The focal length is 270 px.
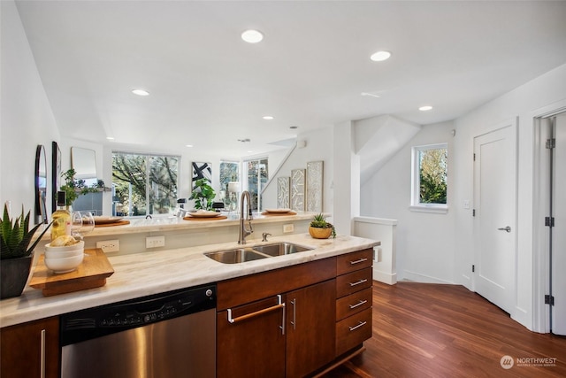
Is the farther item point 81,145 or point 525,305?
point 81,145

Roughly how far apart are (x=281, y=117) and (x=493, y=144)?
2.69 meters

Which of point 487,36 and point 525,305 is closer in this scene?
point 487,36

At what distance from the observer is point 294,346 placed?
1.74m

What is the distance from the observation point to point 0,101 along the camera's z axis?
135 cm

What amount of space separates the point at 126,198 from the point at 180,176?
1.47m

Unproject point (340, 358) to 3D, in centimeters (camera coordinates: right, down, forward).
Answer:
(44, 130, 208)

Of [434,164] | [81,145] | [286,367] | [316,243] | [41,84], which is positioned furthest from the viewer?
[81,145]

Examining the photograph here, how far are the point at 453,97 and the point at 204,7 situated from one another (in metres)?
2.87

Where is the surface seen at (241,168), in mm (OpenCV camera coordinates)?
(-1363, -674, 8992)

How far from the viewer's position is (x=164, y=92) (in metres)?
2.97

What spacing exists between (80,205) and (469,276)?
7.16 meters

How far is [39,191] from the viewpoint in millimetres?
2416

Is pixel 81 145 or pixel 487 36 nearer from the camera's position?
pixel 487 36

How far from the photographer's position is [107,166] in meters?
6.61

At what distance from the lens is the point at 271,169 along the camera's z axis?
759cm

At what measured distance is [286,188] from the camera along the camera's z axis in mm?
5586

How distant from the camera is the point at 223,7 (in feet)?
5.17

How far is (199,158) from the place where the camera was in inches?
317

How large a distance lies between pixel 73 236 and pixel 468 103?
4060 mm

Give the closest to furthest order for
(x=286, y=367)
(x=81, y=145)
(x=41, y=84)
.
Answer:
(x=286, y=367) < (x=41, y=84) < (x=81, y=145)

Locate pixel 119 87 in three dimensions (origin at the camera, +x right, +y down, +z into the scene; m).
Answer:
(-1.69, -1.05, 2.81)

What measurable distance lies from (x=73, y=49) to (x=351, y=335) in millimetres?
3033
